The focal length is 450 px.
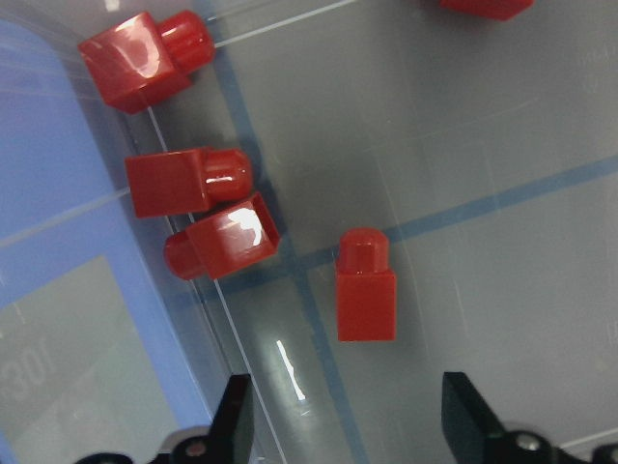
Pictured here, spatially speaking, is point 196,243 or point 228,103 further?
point 228,103

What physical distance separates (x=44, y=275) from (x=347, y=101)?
0.170 metres

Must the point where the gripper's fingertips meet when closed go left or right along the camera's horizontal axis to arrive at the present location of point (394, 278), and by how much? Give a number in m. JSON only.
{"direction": "right", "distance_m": 0.030}

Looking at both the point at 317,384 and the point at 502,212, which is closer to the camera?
the point at 502,212

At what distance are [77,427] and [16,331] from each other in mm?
39

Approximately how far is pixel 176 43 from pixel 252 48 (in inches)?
1.77

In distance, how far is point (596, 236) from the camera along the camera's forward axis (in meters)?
0.267

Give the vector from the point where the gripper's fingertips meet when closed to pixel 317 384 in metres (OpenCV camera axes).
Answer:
(-0.009, 0.038, 0.124)

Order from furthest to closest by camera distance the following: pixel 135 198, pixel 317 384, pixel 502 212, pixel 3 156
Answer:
pixel 317 384 → pixel 502 212 → pixel 135 198 → pixel 3 156

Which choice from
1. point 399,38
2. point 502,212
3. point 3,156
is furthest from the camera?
point 502,212

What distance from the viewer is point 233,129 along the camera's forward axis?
250mm

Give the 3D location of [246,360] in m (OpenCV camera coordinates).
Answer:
(-0.040, 0.079, 0.279)

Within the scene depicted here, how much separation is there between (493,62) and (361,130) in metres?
0.080

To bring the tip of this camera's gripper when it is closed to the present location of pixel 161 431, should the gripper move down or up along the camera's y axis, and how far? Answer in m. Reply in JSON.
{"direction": "down", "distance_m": 0.032}

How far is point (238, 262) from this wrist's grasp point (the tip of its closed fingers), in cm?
9.3

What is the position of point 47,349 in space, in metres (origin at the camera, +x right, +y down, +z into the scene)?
(-0.088, 0.038, 0.149)

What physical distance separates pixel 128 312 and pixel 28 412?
0.075 m

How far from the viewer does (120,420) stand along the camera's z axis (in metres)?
0.175

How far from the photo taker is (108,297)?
0.192 metres

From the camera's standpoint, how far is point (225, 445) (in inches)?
4.48

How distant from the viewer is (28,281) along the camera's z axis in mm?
152

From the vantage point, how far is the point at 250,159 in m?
0.253

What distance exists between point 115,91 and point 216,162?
0.185 feet

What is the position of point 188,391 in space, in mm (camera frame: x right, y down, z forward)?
(-67, 86, 243)

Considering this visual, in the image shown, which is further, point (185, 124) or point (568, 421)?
point (568, 421)

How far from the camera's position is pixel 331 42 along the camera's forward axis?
0.242 metres

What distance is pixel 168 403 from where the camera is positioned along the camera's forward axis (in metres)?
0.217
